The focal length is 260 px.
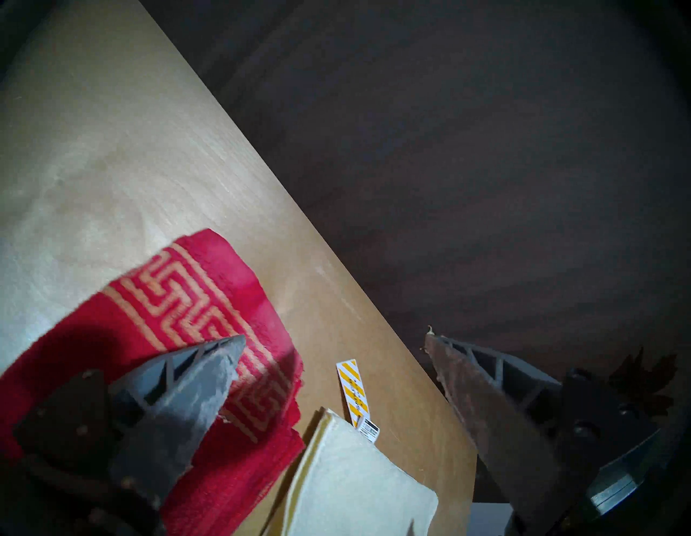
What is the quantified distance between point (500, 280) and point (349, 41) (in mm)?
904

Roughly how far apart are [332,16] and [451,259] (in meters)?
0.83

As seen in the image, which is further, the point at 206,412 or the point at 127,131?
the point at 127,131

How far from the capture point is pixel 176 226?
0.684ft

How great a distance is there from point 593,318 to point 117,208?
138.8 centimetres

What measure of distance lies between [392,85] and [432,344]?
0.76 metres

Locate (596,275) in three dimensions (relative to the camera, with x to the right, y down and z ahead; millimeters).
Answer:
(891, 32, 769)

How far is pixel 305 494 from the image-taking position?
21.6 cm

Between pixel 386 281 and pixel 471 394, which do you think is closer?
pixel 471 394

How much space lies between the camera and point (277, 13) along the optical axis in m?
0.59

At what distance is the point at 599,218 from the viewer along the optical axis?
2.171 ft

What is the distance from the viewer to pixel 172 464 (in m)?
0.06

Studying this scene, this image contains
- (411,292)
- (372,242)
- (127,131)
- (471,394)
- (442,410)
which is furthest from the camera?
(411,292)

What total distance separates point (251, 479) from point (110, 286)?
14.4 cm

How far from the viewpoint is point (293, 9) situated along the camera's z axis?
1.880 feet

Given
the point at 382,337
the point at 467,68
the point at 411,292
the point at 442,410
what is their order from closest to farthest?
the point at 382,337
the point at 442,410
the point at 467,68
the point at 411,292

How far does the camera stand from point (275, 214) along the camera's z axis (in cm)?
30.3

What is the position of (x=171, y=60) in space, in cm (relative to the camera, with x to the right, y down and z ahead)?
(-18.4, -22.4, 23.6)

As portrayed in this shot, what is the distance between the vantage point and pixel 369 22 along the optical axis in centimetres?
56.2

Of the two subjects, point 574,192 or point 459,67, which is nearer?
point 459,67

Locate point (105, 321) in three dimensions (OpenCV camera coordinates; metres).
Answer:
(-0.113, 0.026, 0.109)

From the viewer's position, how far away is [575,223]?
0.70 m

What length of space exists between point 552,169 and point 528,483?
865mm
